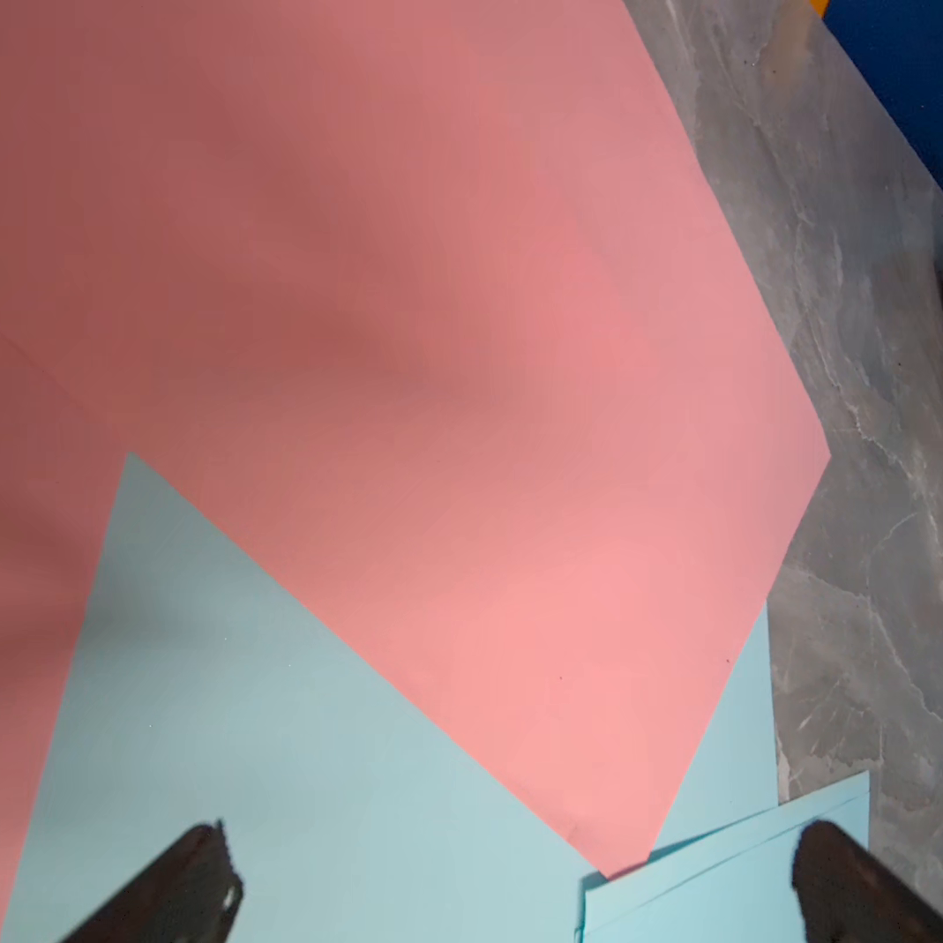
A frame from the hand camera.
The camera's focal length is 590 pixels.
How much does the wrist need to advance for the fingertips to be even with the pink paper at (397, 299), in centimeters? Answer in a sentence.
The approach depth from the fingertips to the pink paper at (397, 299) is about 10.3 centimeters.

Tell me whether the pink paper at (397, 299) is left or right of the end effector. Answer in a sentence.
In this image, the pink paper at (397, 299) sits on the gripper's left.

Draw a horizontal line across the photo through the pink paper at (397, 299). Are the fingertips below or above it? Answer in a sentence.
In the photo, the fingertips are below the pink paper at (397, 299).

